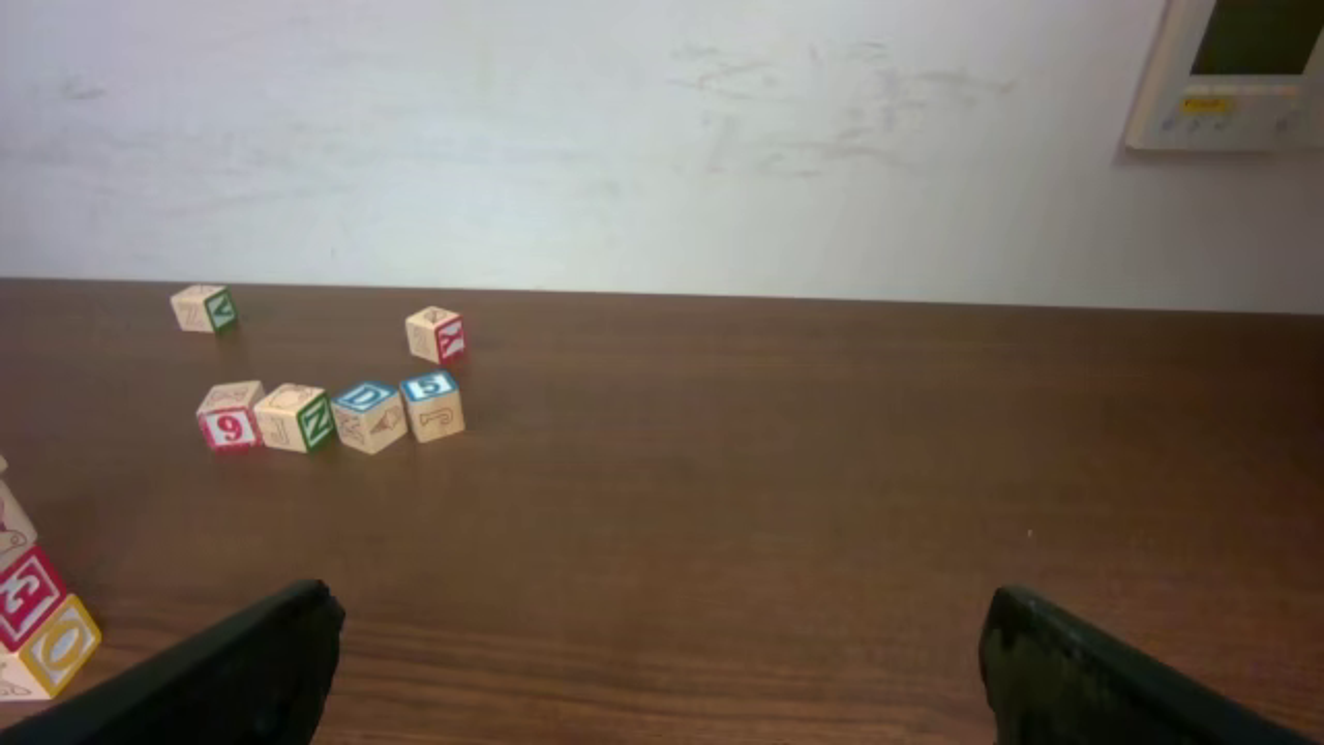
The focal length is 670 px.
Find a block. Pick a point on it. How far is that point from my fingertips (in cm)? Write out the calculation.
Where the fingertips would meet: pixel (654, 616), depth ~ 9.5 cm
Block: pixel (365, 406), depth ~ 40.1 cm
Forward = object depth - fingertip depth = 40.1 - 9.5 = 30.6 cm
Right of the fingertips ~ -17.4 cm
Down from the fingertips ~ -1.3 cm
Distance = sqrt(forward**2 + right**2 + down**2) = sqrt(30.6**2 + (-17.4)**2 + (-1.3)**2) = 35.2 cm
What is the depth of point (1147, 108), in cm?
51.6
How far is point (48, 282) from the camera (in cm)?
65.4
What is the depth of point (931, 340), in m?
0.55
